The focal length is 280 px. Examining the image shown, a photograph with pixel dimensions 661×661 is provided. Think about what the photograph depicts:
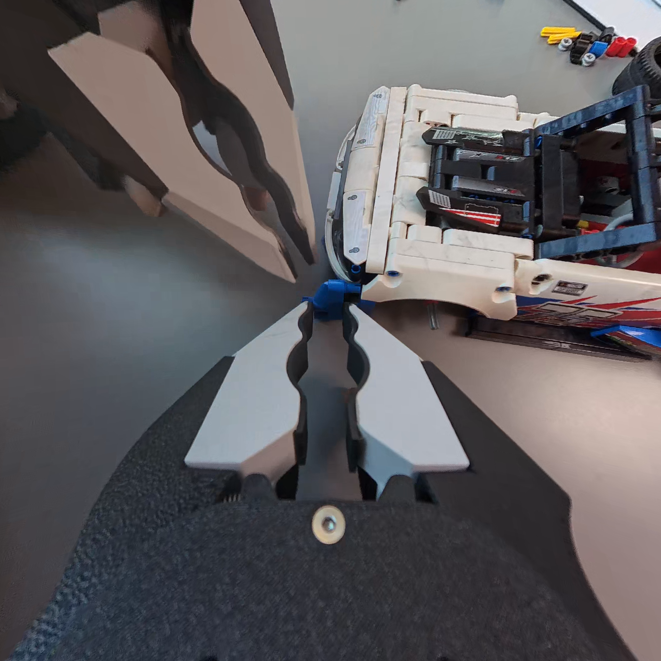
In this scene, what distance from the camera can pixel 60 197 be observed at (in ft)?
0.60

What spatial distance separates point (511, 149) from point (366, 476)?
0.17 m

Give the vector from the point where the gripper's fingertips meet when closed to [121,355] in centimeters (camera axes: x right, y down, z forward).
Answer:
(-12.0, 2.9, 0.7)

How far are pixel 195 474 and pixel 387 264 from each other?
0.10 m

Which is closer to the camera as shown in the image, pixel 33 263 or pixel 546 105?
pixel 33 263

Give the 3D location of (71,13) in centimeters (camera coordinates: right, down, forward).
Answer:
(-7.6, -9.3, 8.1)

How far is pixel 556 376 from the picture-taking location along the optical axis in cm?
15.6

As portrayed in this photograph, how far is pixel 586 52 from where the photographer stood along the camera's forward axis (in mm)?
206

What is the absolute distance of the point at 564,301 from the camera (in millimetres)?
127

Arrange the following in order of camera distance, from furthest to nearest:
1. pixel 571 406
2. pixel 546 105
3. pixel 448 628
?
pixel 546 105 > pixel 571 406 > pixel 448 628

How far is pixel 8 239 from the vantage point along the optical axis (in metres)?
0.17

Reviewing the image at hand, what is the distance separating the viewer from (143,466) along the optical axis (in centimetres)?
6.2

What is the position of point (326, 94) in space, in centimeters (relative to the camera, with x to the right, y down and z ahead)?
(-0.3, -17.0, 20.0)

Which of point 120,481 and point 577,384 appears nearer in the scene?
point 120,481

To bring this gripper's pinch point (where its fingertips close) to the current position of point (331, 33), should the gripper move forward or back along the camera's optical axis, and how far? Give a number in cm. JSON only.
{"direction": "forward", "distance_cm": 6.0}

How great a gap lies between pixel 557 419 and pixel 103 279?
0.901ft

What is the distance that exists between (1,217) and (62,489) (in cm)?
17.5

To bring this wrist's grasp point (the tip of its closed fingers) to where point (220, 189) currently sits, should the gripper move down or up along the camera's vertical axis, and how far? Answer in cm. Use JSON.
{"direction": "up", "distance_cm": 4.0}

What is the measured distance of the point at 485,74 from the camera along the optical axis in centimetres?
20.3

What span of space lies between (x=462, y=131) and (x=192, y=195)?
0.408ft

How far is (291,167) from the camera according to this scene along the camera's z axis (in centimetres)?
12.1

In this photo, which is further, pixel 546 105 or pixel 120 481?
pixel 546 105

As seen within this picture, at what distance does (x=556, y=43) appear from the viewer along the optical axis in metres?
0.21

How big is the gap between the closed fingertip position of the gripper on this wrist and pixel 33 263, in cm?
18.7

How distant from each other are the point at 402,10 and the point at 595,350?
0.933ft

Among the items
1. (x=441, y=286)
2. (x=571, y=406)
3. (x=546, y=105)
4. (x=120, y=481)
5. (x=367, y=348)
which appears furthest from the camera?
(x=546, y=105)

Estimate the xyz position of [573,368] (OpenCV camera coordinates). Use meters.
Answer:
(0.137, 0.022, 0.157)
